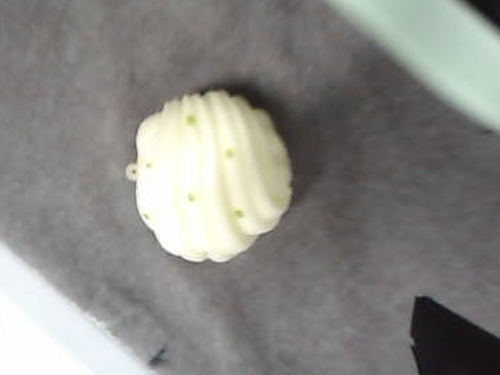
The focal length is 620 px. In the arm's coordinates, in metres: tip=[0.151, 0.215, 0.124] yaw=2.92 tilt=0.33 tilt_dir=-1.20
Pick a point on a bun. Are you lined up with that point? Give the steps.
Bun: at (214, 175)
Spot straight below the gripper: (248, 239)
Offset right in the image ~ -0.011 m
Offset up in the image ~ 0.021 m
Image right, in the arm's axes = (cos(yaw), sin(yaw)) = (cos(2.92), sin(2.92)) = (-0.976, 0.220)
Image up, in the arm's axes = (-sin(yaw), cos(yaw)) = (-0.220, -0.976)
Move = offset right * image right + offset up * image up = -0.011 * (-0.976, 0.220) + 0.021 * (-0.220, -0.976) = (0.006, -0.023) m
Goal = tip + move = (0.151, 0.215) + (0.006, -0.023) = (0.157, 0.192) m
Distance to move = sqrt(0.006**2 + (-0.023)**2) = 0.024 m
Lined up (within 0.02 m)? 0.024 >= 0.02, so no
